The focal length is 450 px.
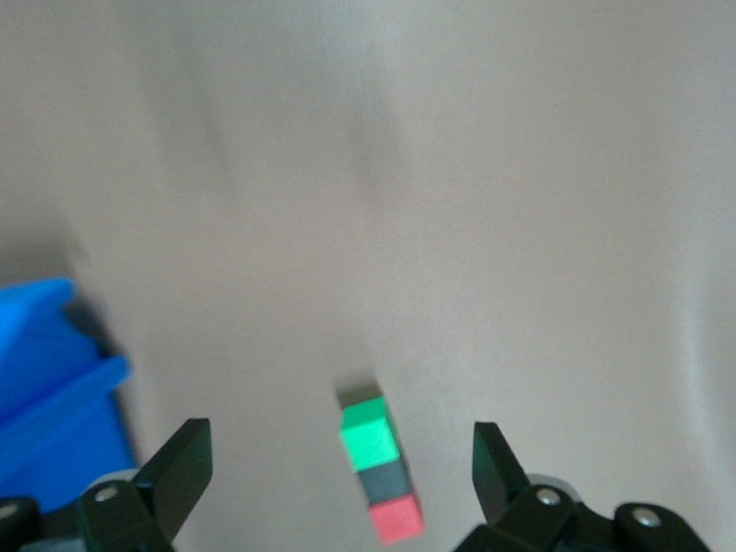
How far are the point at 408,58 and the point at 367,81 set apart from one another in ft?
0.10

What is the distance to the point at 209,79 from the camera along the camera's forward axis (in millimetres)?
297

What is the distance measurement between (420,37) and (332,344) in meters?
0.22

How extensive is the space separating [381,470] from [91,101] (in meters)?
0.33

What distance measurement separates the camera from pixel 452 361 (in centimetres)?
34.4

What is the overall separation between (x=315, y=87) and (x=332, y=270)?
12.7cm

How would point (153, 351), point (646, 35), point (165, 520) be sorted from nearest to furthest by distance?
point (165, 520) < point (646, 35) < point (153, 351)

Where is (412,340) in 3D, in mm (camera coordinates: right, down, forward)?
(31, 46, 341)

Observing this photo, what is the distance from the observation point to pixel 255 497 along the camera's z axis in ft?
1.20

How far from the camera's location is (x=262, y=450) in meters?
0.36

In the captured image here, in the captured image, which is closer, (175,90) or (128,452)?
(175,90)

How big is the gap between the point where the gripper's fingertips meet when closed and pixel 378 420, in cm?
15.9

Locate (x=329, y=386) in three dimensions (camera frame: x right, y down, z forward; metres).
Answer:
(-0.033, 0.083, 0.349)

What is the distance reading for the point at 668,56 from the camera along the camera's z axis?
29.4cm

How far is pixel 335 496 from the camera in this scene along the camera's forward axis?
36.6cm

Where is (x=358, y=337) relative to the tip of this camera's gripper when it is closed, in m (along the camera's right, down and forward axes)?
(0.000, -0.019, 0.177)

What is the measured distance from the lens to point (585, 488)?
36.5cm

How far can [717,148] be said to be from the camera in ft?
1.00

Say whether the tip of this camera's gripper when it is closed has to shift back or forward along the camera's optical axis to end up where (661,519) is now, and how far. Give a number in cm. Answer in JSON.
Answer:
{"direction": "back", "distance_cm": 7.0}

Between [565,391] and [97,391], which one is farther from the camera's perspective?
[565,391]

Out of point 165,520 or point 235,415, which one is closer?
point 165,520

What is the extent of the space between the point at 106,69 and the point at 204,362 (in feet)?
0.71

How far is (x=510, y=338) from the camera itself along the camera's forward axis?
341mm

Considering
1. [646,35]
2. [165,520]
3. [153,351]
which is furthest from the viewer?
[153,351]

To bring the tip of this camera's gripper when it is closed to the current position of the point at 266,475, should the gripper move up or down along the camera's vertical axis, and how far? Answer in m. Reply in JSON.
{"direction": "down", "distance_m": 0.097}

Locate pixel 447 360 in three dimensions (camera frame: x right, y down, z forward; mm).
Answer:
(59, 61, 344)

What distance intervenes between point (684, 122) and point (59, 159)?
1.425 feet
